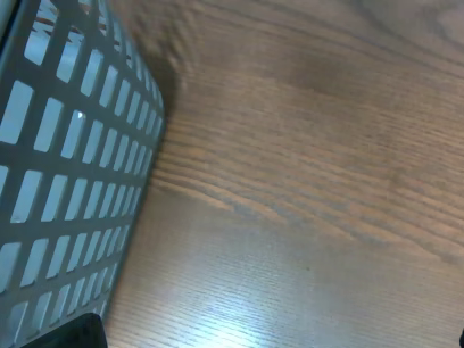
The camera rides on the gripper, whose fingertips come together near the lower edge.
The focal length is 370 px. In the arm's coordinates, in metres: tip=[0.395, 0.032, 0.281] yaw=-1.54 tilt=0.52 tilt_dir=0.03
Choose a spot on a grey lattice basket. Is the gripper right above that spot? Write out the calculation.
Grey lattice basket: pixel (39, 104)
Going straight down, the gripper lands at: (278, 256)
Gap right in the image ≈ -0.111 m
Gap up in the image ≈ 0.085 m
Image right, in the arm's axes = (cos(yaw), sin(yaw)) = (cos(-1.54), sin(-1.54)) = (0.031, -1.000)
Image up, in the arm's axes = (-sin(yaw), cos(yaw)) = (1.000, 0.031)
Move = gap right × image right + gap up × image up = -0.111 × (0.031, -1.000) + 0.085 × (1.000, 0.031) = (0.082, 0.114) m
New position = tip + move = (0.395, 0.032) + (0.082, 0.114) = (0.477, 0.146) m
Length of the move = √(0.082² + 0.114²) = 0.140 m
Lined up (within 0.02 m)? 0.140 ≥ 0.02, so no
